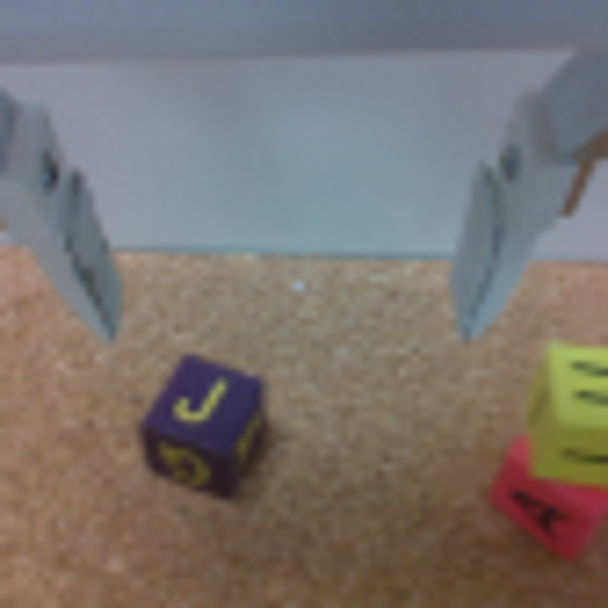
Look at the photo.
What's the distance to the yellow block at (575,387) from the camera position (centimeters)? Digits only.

24.4

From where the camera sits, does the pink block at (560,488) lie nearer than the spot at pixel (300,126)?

yes

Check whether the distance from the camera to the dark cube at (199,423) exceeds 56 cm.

no

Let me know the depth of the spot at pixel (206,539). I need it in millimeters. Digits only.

278

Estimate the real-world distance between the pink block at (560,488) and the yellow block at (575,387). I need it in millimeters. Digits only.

38

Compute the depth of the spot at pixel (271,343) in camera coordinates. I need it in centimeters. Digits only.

34.2

